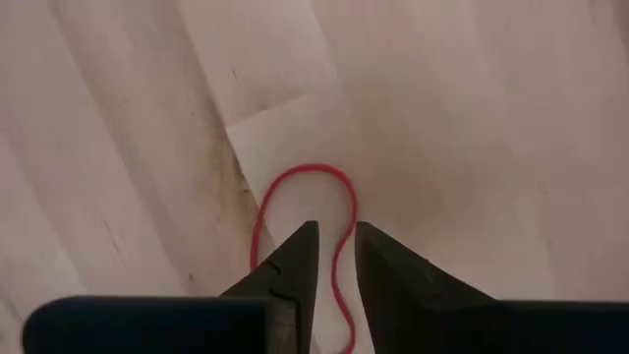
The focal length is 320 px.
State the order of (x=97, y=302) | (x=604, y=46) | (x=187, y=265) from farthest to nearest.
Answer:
1. (x=187, y=265)
2. (x=604, y=46)
3. (x=97, y=302)

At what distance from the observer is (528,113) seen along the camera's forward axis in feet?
0.34

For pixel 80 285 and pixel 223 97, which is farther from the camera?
pixel 80 285

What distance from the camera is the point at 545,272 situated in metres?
0.11

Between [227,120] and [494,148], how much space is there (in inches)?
3.75

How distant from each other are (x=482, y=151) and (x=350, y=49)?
57 mm

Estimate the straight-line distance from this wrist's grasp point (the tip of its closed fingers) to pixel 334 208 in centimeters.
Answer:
1.3

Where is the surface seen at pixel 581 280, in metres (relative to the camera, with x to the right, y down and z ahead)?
(0.095, 0.036, 0.112)

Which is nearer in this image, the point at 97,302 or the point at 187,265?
the point at 97,302

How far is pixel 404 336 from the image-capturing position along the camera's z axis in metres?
0.07

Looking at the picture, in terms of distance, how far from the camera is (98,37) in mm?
120

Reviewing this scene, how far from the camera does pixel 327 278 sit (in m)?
0.13

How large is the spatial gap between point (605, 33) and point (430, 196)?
71 millimetres

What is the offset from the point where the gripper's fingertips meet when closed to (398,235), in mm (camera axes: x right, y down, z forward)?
(21, 2, 9)

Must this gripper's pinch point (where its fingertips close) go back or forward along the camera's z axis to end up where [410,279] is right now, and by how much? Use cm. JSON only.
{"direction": "back", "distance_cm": 4.3}

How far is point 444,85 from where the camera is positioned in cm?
10.6

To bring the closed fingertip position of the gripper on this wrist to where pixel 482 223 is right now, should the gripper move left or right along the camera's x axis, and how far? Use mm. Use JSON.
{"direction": "right", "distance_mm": 50}

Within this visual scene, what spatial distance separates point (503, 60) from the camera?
0.10 meters

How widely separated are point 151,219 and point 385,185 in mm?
96

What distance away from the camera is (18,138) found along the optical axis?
0.13 meters

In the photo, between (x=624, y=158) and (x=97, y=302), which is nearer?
(x=97, y=302)

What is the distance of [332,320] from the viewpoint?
12.9 cm

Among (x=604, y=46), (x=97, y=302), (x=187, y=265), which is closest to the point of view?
(x=97, y=302)

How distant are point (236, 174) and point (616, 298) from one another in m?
0.14

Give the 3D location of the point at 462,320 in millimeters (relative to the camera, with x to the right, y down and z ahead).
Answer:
(21, 20, 45)

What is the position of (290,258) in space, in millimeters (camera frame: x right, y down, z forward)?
(-5, 19, 75)

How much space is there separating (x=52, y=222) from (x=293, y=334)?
140 mm
